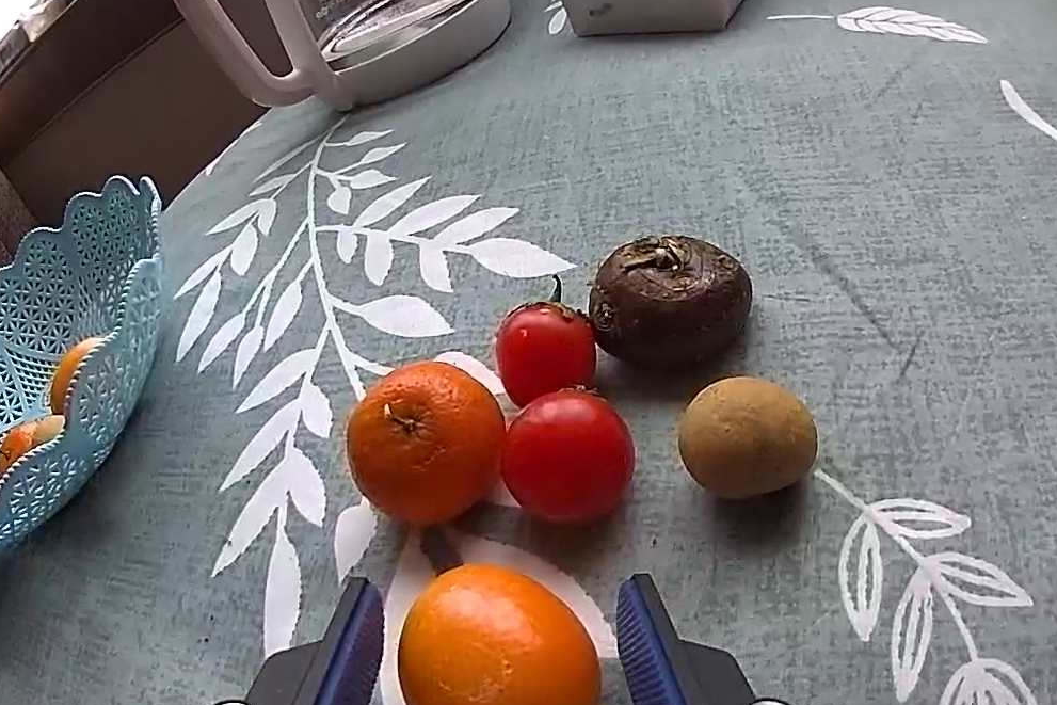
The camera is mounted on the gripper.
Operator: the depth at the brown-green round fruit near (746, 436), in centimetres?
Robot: Approx. 12.3 cm.
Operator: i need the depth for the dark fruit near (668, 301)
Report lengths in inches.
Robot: Approx. 6.0 in.
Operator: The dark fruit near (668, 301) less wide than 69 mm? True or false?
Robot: True.
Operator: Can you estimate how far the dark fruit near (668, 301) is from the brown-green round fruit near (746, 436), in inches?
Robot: Approx. 1.8 in.
